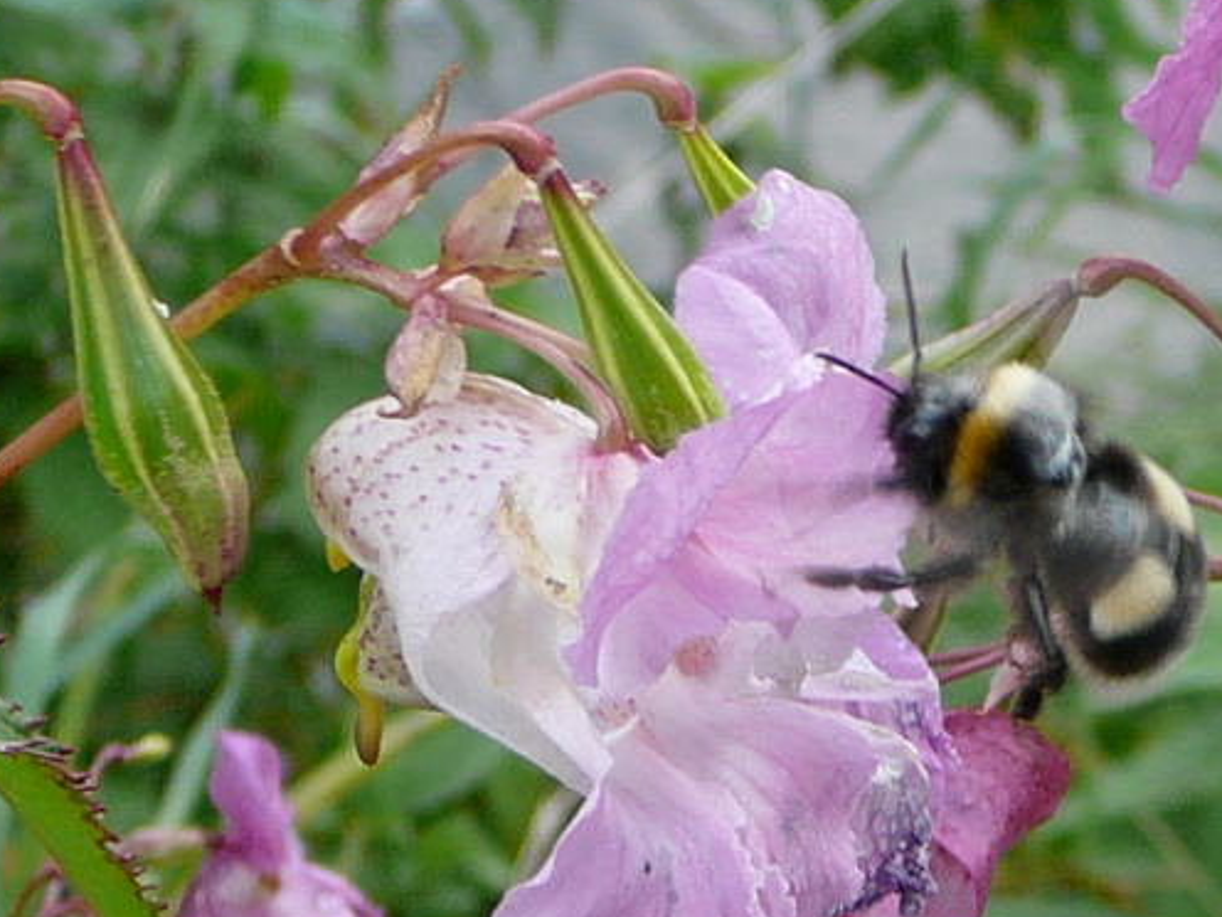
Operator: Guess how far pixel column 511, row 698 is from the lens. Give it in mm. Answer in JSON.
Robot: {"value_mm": 173}
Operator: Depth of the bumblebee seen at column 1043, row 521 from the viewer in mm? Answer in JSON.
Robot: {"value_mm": 189}
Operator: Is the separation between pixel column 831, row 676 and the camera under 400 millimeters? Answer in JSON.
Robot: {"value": true}
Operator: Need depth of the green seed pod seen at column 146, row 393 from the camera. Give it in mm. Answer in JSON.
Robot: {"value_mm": 171}
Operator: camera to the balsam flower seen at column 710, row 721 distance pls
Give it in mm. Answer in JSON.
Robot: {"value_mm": 173}
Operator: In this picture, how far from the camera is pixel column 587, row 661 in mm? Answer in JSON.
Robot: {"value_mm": 165}
